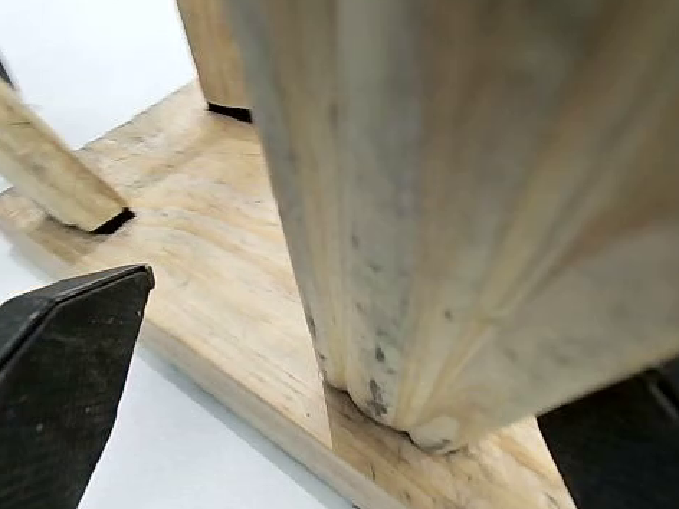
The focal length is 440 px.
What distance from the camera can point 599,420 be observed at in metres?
0.065

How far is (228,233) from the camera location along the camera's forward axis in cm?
16.8

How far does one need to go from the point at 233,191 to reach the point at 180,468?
0.347ft

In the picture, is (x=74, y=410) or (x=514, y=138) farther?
(x=74, y=410)

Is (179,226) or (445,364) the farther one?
(179,226)

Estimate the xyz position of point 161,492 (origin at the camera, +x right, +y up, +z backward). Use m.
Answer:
(-0.052, -0.070, -0.128)

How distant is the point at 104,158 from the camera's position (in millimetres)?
212

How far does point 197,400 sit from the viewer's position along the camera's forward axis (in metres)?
0.145

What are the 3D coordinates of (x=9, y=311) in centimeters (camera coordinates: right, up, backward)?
(-5.1, -0.9, -6.6)

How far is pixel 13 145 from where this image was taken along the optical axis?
154 millimetres

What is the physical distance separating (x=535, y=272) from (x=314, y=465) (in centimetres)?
9.6

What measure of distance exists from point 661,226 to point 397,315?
3.2 cm

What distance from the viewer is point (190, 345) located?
5.30 inches

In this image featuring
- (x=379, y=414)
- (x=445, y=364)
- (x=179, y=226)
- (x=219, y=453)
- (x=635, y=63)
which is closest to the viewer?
(x=635, y=63)

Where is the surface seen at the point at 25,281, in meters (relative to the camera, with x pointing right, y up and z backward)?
(-0.137, -0.012, -0.187)

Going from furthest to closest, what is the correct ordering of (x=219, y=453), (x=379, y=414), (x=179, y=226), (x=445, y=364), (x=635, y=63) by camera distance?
(x=179, y=226)
(x=219, y=453)
(x=379, y=414)
(x=445, y=364)
(x=635, y=63)

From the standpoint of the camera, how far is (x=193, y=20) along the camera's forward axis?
0.199 meters

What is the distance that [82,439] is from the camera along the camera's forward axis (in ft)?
0.231

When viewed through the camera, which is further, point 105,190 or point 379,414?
point 105,190

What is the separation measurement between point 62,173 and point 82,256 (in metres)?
0.035

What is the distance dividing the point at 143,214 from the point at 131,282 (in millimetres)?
100

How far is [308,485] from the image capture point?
0.417 ft
